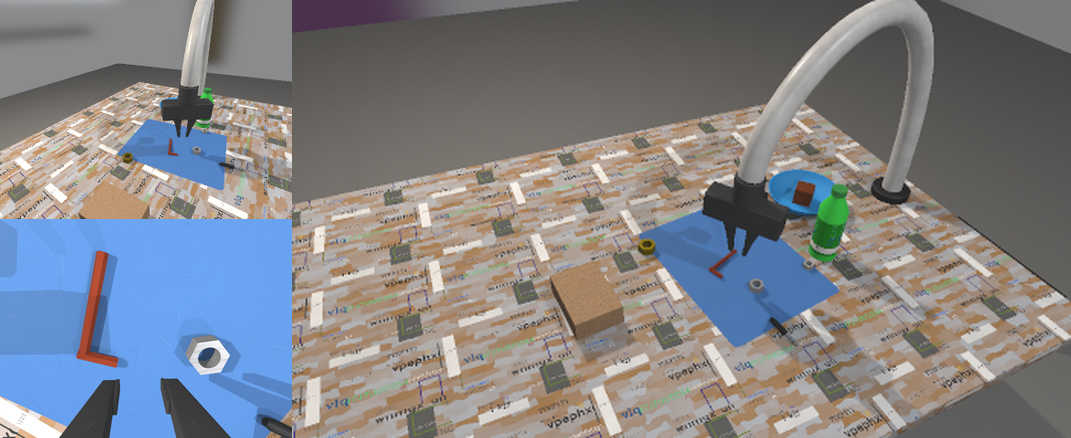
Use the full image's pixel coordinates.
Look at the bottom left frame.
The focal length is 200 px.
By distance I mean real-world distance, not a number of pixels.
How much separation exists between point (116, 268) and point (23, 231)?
0.071 m

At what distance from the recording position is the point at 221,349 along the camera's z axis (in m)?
0.147

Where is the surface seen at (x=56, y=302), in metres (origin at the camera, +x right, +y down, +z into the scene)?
(-0.069, -0.020, 0.149)

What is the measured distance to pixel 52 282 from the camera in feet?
0.475

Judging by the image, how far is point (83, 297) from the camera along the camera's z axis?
14.8 centimetres

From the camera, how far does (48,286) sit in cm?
14.5

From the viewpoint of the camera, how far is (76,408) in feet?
0.566

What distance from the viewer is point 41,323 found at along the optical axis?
0.500 ft

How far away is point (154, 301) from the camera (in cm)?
15.1

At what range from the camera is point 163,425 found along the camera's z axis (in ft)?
0.587

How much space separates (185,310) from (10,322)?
13.9 cm

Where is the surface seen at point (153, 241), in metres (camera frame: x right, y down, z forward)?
(0.005, -0.061, 0.140)

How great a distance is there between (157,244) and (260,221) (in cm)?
7.0

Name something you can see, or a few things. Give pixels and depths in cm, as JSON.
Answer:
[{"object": "hex key", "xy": [92, 314], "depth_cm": 14.4}, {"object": "nut", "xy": [212, 362], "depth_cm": 15.7}]

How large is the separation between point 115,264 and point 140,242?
0.075 feet
